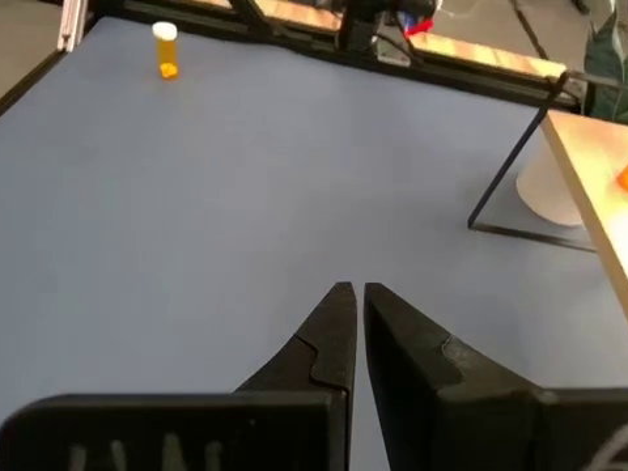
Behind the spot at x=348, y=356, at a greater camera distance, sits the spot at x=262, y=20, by 54.6 cm.
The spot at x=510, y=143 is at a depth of 57.3 cm.
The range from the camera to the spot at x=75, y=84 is 50.3 cm.
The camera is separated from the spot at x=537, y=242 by 45.3 cm.
